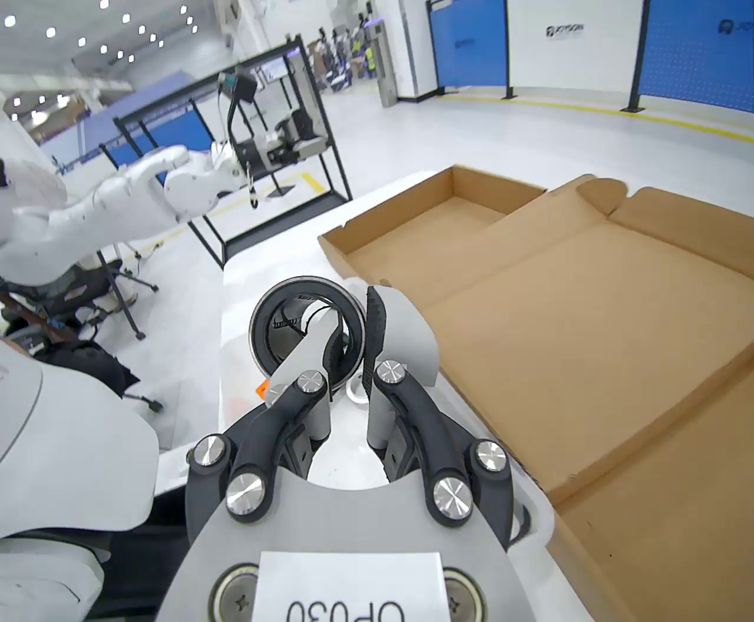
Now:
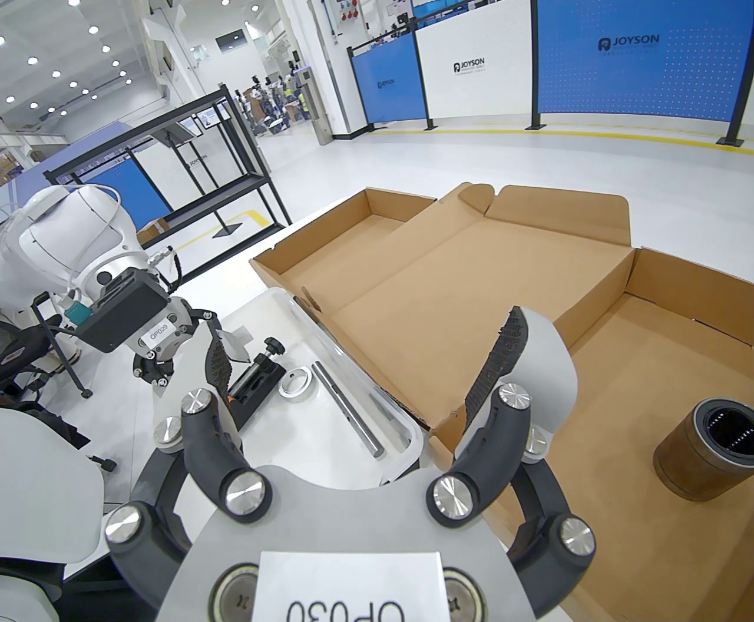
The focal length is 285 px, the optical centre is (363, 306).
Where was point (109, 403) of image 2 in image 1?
[160, 347]
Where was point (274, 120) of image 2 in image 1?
[336, 76]
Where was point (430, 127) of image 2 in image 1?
[508, 96]
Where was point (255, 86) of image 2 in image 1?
[321, 39]
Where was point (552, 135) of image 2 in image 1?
[651, 121]
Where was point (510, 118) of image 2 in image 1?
[603, 95]
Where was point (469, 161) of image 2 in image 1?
[549, 140]
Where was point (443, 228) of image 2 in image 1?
[552, 229]
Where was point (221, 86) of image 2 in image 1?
[294, 37]
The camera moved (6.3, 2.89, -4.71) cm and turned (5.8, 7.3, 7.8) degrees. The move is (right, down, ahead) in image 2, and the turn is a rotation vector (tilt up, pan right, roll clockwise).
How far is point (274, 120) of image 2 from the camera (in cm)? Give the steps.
Same point in image 1: (336, 76)
Lens distortion: too large to triangulate
Depth ~ 472.5 cm
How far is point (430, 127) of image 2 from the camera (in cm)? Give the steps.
Same point in image 1: (508, 96)
Lens distortion: too large to triangulate
Depth ~ 335.0 cm
